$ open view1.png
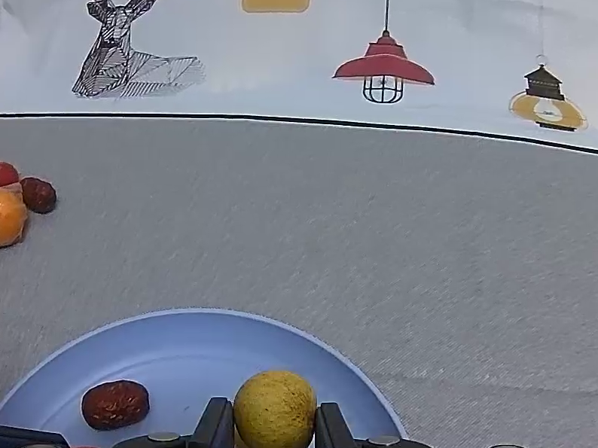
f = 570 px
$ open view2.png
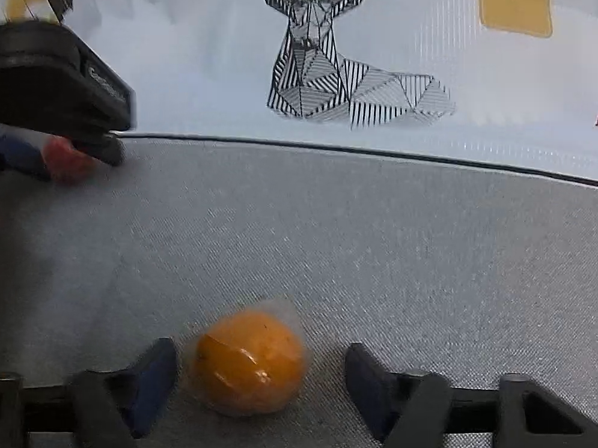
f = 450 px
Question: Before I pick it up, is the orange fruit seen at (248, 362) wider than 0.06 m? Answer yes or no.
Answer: no

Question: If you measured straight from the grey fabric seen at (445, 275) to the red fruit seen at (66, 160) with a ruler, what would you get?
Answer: approximately 0.219 m

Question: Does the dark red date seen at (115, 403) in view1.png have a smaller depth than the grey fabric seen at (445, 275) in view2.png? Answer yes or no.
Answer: no

